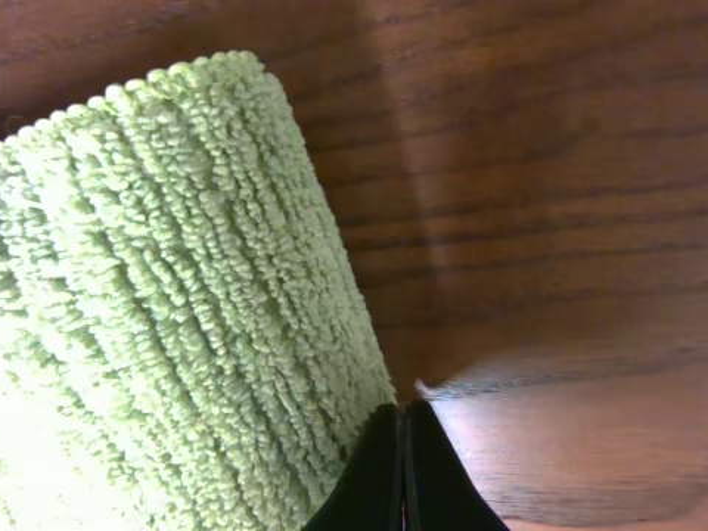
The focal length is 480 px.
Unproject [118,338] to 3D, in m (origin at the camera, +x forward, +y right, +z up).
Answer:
(0.077, -0.036, -0.011)

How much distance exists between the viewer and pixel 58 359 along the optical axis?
0.252 feet

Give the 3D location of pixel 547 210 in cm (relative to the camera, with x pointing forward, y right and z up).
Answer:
(8.8, 3.7, 1.1)

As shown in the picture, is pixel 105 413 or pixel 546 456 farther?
pixel 546 456

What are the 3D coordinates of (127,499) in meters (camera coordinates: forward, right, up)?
(0.083, -0.037, -0.039)

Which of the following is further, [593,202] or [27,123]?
[27,123]

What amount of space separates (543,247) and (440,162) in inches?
1.02

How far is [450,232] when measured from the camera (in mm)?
94

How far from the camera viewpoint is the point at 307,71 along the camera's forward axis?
91 mm

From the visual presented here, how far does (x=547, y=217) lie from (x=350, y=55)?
0.157 feet

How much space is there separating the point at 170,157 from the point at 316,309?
34 millimetres

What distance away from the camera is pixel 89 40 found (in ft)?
0.33

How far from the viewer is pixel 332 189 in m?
0.10

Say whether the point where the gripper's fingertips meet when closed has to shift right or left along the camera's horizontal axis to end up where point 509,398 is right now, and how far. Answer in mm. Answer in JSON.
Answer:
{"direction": "right", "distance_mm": 25}

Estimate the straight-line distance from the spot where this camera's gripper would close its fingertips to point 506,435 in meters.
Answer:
0.03

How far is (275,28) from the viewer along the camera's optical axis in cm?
9.1

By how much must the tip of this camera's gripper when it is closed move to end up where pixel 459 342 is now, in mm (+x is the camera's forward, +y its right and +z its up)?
(6, 14, 18)

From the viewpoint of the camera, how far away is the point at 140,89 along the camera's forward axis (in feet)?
0.25

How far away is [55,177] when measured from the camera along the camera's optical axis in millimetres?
75

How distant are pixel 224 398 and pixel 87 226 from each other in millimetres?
34

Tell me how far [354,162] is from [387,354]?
4.2cm

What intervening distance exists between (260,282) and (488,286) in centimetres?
4.5

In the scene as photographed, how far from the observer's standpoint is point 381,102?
90 millimetres

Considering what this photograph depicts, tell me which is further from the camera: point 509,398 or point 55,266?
point 509,398
